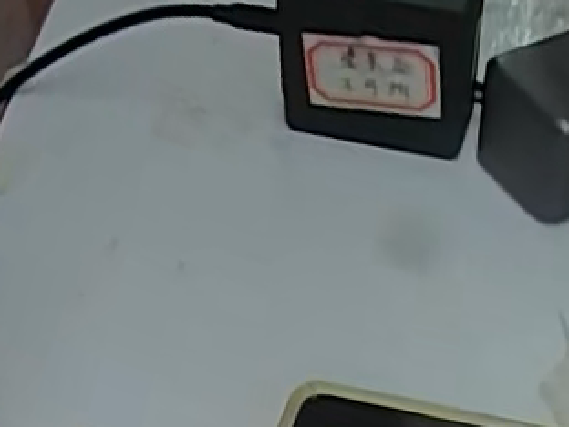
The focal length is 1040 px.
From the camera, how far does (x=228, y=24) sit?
439 millimetres

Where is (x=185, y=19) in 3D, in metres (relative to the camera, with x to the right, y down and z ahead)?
(-0.042, -0.083, 0.450)

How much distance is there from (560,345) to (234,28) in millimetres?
188

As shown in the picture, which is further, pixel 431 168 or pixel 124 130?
pixel 124 130

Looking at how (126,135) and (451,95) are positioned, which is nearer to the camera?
(451,95)

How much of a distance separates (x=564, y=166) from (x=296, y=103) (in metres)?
0.116

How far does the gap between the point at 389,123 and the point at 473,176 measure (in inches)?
1.64

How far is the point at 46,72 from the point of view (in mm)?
476

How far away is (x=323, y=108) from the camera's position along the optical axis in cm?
43.8

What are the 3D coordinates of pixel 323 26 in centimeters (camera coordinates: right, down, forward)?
(1.6, -7.5, 41.8)

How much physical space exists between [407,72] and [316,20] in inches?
1.66

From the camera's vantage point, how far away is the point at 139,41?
46.1 centimetres

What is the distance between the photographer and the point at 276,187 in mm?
442

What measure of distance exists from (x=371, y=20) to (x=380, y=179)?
0.068 m

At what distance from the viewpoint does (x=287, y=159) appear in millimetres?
445

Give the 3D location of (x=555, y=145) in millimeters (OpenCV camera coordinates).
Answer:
(103, -26, 388)

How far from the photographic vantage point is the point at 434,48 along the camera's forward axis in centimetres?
39.7

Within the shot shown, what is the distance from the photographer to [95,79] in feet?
1.551

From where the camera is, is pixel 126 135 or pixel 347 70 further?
pixel 126 135

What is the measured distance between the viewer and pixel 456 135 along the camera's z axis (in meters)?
0.427
